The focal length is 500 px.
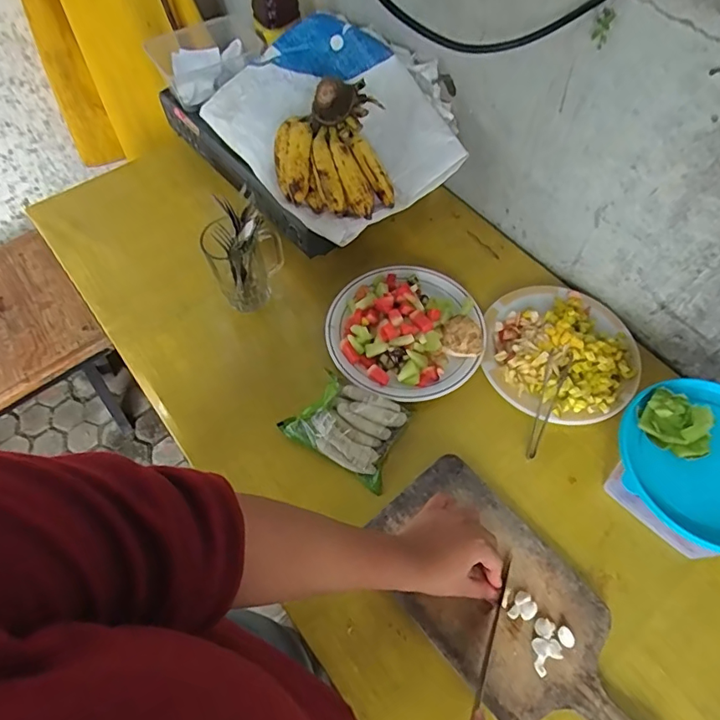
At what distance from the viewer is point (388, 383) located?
0.67 m

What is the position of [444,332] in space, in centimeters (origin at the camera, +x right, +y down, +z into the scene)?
(11.8, -3.8, 69.3)

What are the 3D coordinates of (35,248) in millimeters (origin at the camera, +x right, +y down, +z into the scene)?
(-720, -248, 1104)

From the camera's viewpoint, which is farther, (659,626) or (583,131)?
(583,131)

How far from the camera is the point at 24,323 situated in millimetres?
1041

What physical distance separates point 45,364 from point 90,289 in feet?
1.08

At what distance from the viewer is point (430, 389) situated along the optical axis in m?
0.67

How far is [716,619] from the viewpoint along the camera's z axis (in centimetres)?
55.6

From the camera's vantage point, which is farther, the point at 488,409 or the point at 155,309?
the point at 155,309

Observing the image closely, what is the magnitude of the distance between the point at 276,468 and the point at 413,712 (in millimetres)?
308

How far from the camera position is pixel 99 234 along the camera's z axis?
2.699ft

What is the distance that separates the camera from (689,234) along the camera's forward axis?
0.58m

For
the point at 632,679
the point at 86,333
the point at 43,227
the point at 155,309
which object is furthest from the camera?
the point at 86,333

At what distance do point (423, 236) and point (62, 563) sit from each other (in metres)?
0.73

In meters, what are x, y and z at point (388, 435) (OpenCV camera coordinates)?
(0.036, 0.097, 0.634)

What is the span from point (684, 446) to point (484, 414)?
223 mm

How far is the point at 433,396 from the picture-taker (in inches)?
26.24

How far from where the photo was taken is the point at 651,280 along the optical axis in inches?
25.98

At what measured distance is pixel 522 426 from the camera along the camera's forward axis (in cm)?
64.6

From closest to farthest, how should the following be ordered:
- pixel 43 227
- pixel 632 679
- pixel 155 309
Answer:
pixel 632 679
pixel 155 309
pixel 43 227

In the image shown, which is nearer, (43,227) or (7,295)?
(43,227)

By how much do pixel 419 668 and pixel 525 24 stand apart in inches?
28.74

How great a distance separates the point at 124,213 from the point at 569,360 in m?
0.74
